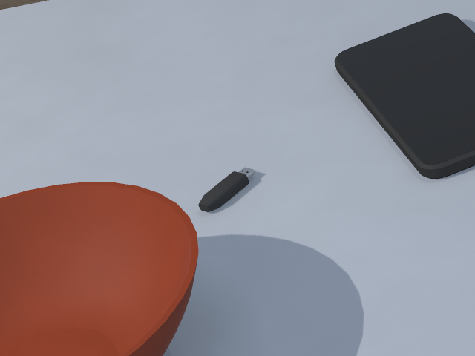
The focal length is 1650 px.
From this vantage point, how far off is the plug at (225, 190)? Answer in a sentence. Seen from the camera, the plug at (225, 190) lies at a depth of 81.7 cm.
In this photo, does the phone at (420, 90) lie less than 100 cm from the point the shot was taken from? Yes or no? yes
Camera-to-surface at (50, 23) range? Answer in a sentence. The camera is separated from the surface at (50, 23) by 107.6 cm.
Quick one: the surface at (105, 149) or the surface at (3, 289), which is farther out from the camera? Answer in a sentence. Of the surface at (3, 289) and the surface at (105, 149), the more remote from the camera is the surface at (105, 149).
